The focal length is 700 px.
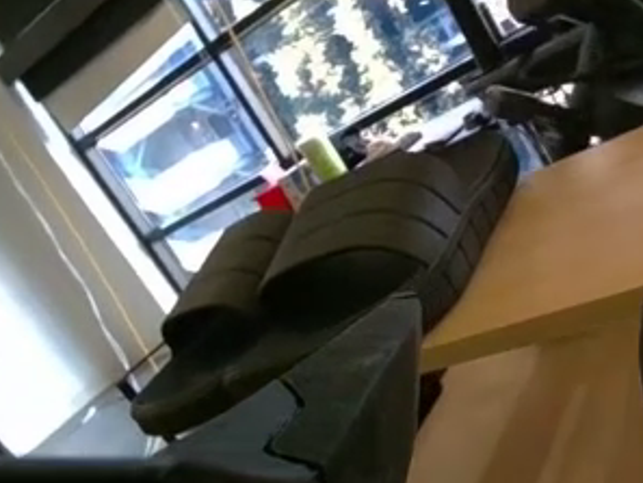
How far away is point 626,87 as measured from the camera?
18.54 inches

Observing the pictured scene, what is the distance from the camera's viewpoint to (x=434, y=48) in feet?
10.299

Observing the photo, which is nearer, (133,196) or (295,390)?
(295,390)

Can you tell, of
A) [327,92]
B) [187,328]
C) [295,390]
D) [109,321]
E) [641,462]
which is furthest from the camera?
[109,321]

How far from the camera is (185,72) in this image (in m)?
3.730

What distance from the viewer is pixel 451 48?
122.16 inches

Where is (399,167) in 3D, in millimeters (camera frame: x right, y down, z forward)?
(42, -39, 372)

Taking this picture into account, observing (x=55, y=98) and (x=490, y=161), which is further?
(x=55, y=98)

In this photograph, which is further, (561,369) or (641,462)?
(561,369)

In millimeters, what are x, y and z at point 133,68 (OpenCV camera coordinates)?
(-944, -902, 3858)

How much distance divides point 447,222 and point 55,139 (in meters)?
4.207

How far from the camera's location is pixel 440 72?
3.166 meters

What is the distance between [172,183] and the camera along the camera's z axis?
4.103 m

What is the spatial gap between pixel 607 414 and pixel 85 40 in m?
3.939

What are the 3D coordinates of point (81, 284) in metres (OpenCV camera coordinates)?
(-1.248, 0.224, 4.129)

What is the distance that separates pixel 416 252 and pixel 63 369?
397.5 centimetres

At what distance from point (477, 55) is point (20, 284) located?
3.276 meters

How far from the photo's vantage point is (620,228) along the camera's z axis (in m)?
0.271

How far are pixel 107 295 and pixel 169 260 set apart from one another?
0.382 metres

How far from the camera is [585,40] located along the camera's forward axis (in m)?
0.499

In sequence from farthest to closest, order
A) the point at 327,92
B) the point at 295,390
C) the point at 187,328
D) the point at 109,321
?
the point at 109,321 → the point at 327,92 → the point at 187,328 → the point at 295,390

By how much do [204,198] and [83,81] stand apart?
0.884 m

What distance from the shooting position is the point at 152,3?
11.929ft
